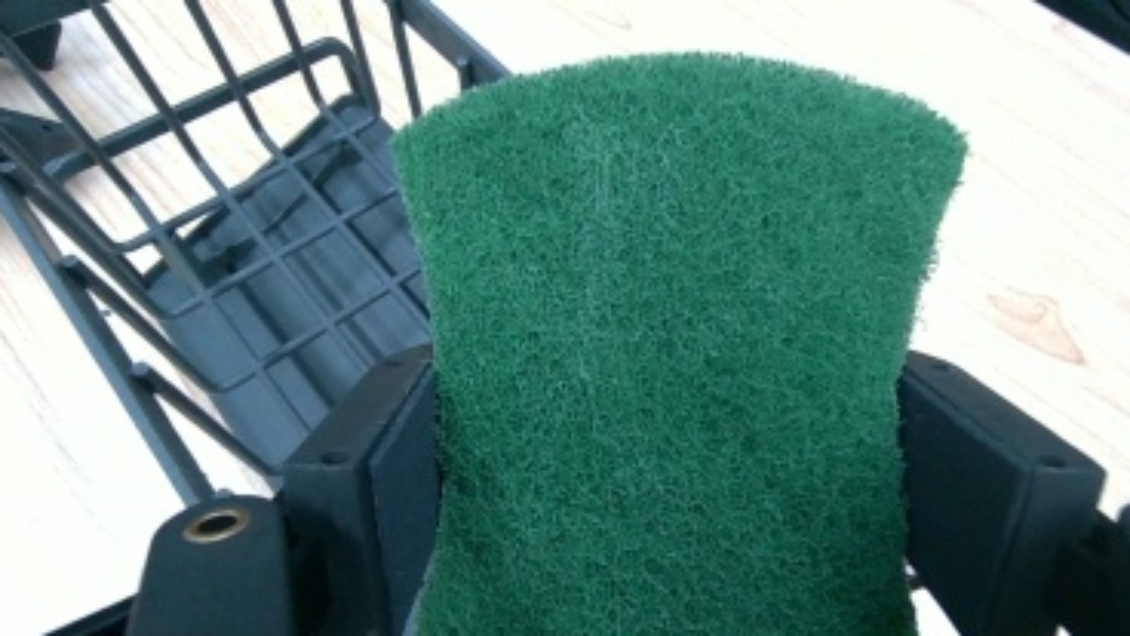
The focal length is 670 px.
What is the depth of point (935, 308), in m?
0.243
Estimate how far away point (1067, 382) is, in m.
0.232
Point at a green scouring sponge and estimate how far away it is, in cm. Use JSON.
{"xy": [674, 207], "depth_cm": 7.9}
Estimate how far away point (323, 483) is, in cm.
6.7
